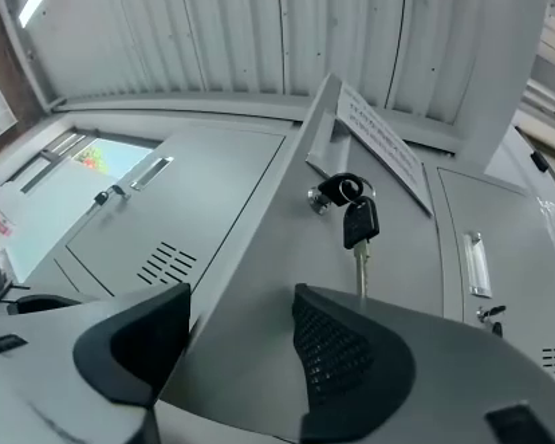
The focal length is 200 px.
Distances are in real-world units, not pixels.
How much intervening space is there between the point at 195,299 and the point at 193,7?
5.778 feet

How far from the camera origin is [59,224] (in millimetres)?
1078

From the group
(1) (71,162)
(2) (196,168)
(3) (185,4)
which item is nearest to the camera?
(2) (196,168)

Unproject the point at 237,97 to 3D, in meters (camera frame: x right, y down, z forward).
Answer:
(-0.273, -0.927, 1.302)

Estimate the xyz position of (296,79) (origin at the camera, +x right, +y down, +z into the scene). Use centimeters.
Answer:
(16.9, -96.6, 119.3)

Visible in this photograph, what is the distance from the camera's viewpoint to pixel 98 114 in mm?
1652

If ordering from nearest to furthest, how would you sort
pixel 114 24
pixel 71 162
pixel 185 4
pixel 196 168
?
pixel 196 168 → pixel 185 4 → pixel 114 24 → pixel 71 162

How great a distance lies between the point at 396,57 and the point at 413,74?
0.154 metres

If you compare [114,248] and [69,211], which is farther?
[69,211]

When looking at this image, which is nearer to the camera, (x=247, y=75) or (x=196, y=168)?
(x=196, y=168)

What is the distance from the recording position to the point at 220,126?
0.448 metres

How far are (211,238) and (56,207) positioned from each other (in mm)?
2085

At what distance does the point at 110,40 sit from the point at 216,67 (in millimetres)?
1363

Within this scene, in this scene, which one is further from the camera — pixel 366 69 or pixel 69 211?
pixel 69 211

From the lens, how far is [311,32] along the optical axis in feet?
2.995

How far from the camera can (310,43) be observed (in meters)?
0.970

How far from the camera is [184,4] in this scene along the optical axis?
82.9cm

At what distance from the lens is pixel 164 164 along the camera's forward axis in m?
0.364

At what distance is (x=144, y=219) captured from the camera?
0.932ft

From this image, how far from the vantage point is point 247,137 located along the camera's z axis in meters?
0.415

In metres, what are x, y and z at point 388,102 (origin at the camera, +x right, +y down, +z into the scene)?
(0.763, -0.745, 1.141)

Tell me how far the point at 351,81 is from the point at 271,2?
717 millimetres

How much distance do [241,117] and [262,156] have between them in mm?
1154
